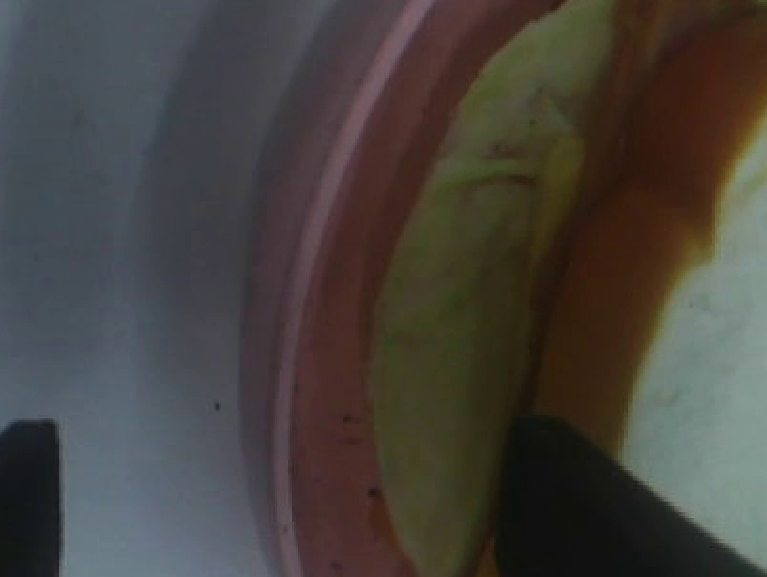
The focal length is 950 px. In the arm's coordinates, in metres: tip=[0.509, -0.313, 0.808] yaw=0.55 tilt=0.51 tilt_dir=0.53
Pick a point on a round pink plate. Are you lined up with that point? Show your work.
Round pink plate: pixel (331, 316)
Spot straight below the gripper: (132, 329)
Gap right in the picture ≈ 0.031 m
Gap up in the picture ≈ 0.001 m
Picture right, in the arm's axes = (cos(yaw), sin(yaw)) = (cos(0.55), sin(0.55)) = (0.853, 0.523)
Picture up, in the arm's axes = (-sin(yaw), cos(yaw)) = (-0.523, 0.853)
Move = gap right × picture right + gap up × picture up = 0.031 × (0.853, 0.523) + 0.001 × (-0.523, 0.853) = (0.026, 0.017) m
Target = tip + move = (0.509, -0.313) + (0.026, 0.017) = (0.535, -0.296) m
Length of the move = √(0.026² + 0.017²) = 0.031 m
Lined up (within 0.02 m)? 0.031 ≥ 0.02, so no
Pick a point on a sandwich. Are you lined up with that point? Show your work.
Sandwich: pixel (474, 299)
Spot straight below the gripper: (132, 329)
Gap right in the picture ≈ 0.053 m
Gap up in the picture ≈ 0.005 m
Picture right, in the arm's axes = (cos(yaw), sin(yaw)) = (cos(0.55), sin(0.55)) = (0.853, 0.523)
Picture up, in the arm's axes = (-sin(yaw), cos(yaw)) = (-0.523, 0.853)
Move = gap right × picture right + gap up × picture up = 0.053 × (0.853, 0.523) + 0.005 × (-0.523, 0.853) = (0.043, 0.032) m
Target = tip + move = (0.509, -0.313) + (0.043, 0.032) = (0.552, -0.281) m
Length of the move = √(0.043² + 0.032²) = 0.054 m
Lined up (within 0.02 m)? 0.054 ≥ 0.02, so no
